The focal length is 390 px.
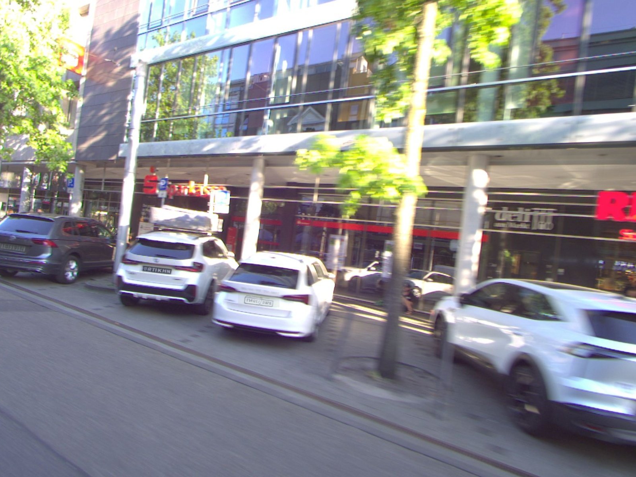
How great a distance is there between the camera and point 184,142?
43.6ft

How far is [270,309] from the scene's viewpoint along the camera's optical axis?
20.3ft

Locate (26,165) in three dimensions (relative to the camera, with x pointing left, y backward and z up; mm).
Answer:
(15237, -19836, 3678)

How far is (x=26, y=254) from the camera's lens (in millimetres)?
8682

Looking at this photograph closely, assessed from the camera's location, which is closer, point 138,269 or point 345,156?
point 345,156

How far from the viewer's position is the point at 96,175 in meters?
20.2

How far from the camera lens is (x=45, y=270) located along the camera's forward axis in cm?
880

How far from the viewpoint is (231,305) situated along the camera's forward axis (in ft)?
20.6

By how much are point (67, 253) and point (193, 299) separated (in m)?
4.21

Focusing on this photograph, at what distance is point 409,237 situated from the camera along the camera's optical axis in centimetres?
561

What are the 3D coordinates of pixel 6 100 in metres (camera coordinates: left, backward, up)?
(10.05, -12.23, 4.27)

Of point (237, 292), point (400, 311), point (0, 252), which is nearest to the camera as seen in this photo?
point (400, 311)

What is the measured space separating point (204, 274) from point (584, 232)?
9666 mm

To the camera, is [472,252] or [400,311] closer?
[400,311]

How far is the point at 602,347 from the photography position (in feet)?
12.4

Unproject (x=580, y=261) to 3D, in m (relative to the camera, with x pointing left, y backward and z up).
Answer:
(-6.80, -10.54, -0.58)

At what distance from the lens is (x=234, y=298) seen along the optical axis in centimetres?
630

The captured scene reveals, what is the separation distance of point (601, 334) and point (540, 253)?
783 cm

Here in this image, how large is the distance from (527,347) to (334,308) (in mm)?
6862

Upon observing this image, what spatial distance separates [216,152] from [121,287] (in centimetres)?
622

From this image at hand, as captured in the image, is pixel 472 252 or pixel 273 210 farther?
pixel 273 210

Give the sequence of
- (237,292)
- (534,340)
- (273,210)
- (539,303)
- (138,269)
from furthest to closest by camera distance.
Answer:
(273,210), (138,269), (237,292), (539,303), (534,340)

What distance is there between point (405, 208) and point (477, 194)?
13.6ft
